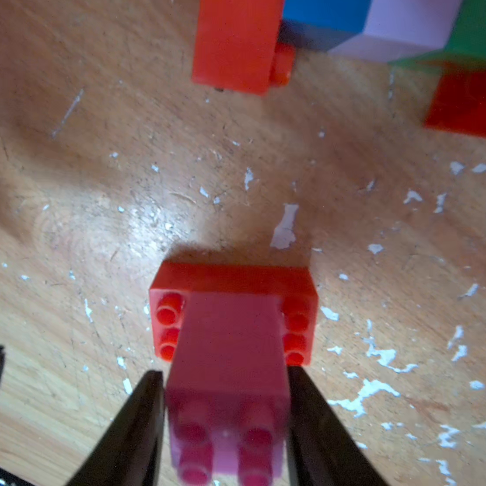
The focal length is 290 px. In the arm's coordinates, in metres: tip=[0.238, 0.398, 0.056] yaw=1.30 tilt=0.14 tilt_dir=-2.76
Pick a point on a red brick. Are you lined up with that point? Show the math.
Red brick: at (233, 278)
Where the gripper would land: (225, 384)
Gap right in the picture ~ 0.000 m
Gap up in the picture ~ 0.018 m
Picture right, in the arm's axes = (cos(yaw), sin(yaw)) = (cos(1.30), sin(1.30)) = (0.267, 0.964)
Picture up, in the arm's axes = (-sin(yaw), cos(yaw)) = (-0.964, 0.267)
Move = gap right * picture right + gap up * picture up = 0.000 * (0.267, 0.964) + 0.018 * (-0.964, 0.267) = (-0.017, 0.005) m
New position = tip + move = (0.238, 0.398) + (-0.017, 0.005) = (0.221, 0.403) m
Length of the move = sqrt((-0.017)**2 + 0.005**2) = 0.018 m
Lined up (within 0.02 m)? 0.018 < 0.02, so yes
